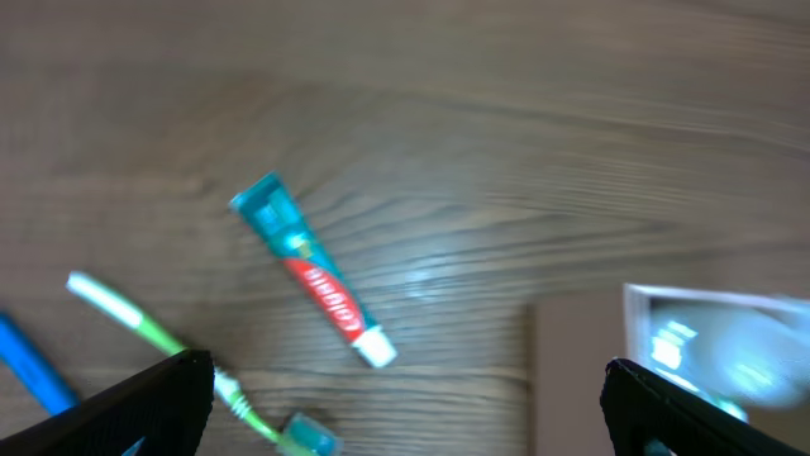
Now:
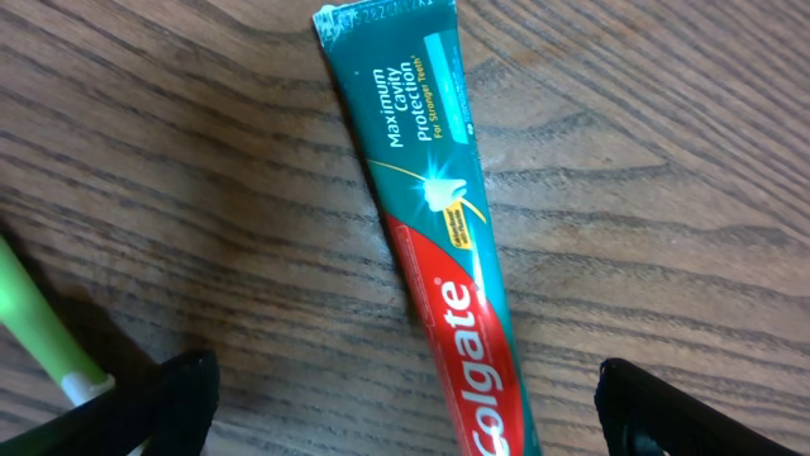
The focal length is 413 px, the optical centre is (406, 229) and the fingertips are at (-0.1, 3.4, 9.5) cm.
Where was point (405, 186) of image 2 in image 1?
[282, 245]
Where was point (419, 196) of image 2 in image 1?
[287, 247]
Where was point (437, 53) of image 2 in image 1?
[279, 196]
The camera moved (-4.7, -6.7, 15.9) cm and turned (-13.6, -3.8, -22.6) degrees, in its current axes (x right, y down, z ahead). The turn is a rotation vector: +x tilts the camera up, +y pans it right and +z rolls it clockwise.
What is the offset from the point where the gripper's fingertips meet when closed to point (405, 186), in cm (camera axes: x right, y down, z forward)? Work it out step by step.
In image 1: (282, 245)
Lens distortion: small
Without the rotation = (282, 245) rotated by (13.6, 3.8, 22.6) degrees = (330, 104)
Disparity in y = 104 - 186 = -82 px
Pixels from centre = 104 - 229 = -125 px
Depth = (focal length · move down - pixels from centre · move ahead) / disparity = (413 · (-6.7) - (-125) · 15.9) / (-82) = (-2767.1 - (-1987.5)) / (-82) = -779.6 / (-82) = 9.5 cm
Right of the camera = (x - centre x) · depth / focal length = (405 - 406) · 9.5 / 413 = 0.0 cm
Down from the camera = (y - centre y) · depth / focal length = (186 - 229) · 9.5 / 413 = -1.0 cm
From the fingertips = (right, down, depth) - fingertips = (0.0, -1.0, 9.5) - (-0.1, 3.4, 9.5) = (0.1, -4.4, 0.0) cm
Would the fingertips close on that exact spot? no
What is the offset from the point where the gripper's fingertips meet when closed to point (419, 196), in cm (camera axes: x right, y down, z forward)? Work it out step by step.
In image 1: (287, 247)
Lens distortion: small
Without the rotation = (287, 247) rotated by (13.6, 3.8, 22.6) degrees = (334, 108)
Disparity in y = 108 - 196 = -88 px
Pixels from centre = 108 - 229 = -121 px
Depth = (focal length · move down - pixels from centre · move ahead) / disparity = (413 · (-6.7) - (-121) · 15.9) / (-88) = (-2767.1 - (-1923.9)) / (-88) = -843.2 / (-88) = 9.6 cm
Right of the camera = (x - centre x) · depth / focal length = (419 - 406) · 9.6 / 413 = 0.3 cm
Down from the camera = (y - centre y) · depth / focal length = (196 - 229) · 9.6 / 413 = -0.8 cm
From the fingertips = (right, down, depth) - fingertips = (0.3, -0.8, 9.6) - (-0.1, 3.4, 9.5) = (0.4, -4.2, 0.1) cm
Would the fingertips close on that exact spot? no
